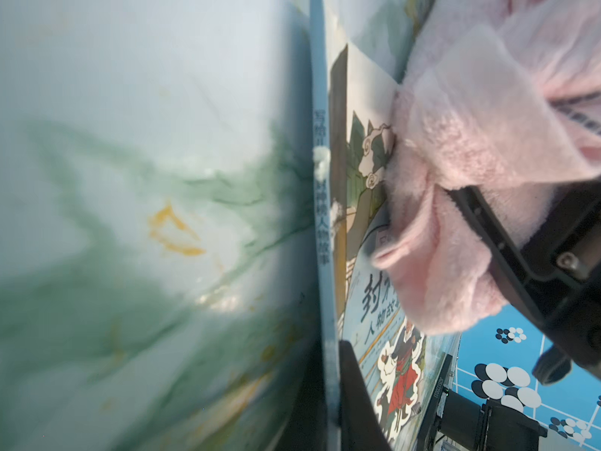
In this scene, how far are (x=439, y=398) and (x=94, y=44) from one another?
0.532 meters

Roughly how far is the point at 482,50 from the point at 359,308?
0.341ft

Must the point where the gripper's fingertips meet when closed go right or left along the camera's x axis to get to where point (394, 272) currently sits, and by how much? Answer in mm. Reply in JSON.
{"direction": "right", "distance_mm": 37}

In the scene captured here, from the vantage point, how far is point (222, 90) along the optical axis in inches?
1.98

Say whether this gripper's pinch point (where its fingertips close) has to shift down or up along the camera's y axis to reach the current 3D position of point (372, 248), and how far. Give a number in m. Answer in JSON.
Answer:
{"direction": "up", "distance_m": 0.036}

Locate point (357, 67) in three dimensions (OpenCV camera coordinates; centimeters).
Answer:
(1.9, -4.9, 8.0)

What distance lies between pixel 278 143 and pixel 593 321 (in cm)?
13.8

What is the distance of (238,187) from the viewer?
0.189ft

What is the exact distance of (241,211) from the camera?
60mm

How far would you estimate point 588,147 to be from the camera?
0.223 ft

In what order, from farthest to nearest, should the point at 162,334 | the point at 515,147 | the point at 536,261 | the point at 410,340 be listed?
1. the point at 410,340
2. the point at 536,261
3. the point at 515,147
4. the point at 162,334

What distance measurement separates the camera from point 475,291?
109 mm

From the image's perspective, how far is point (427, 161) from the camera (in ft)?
0.311

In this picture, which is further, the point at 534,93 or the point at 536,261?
the point at 536,261

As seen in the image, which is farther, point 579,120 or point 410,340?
point 410,340

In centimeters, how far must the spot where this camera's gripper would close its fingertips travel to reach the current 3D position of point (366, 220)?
5.2

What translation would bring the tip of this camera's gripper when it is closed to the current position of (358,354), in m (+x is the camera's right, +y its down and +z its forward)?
(0.019, 0.015, 0.030)

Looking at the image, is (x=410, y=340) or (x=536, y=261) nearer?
(x=536, y=261)

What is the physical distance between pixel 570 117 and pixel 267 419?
0.128m

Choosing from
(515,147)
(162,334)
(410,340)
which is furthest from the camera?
(410,340)

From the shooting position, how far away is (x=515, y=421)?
1.138ft

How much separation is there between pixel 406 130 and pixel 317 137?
0.055 m

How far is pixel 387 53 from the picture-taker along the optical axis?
9.4cm

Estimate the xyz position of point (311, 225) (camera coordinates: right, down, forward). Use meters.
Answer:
(0.004, 0.000, 0.082)

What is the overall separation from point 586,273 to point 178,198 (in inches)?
5.73

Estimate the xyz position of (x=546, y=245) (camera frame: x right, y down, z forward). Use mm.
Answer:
(106, 8, 99)

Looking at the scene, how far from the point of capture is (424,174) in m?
0.100
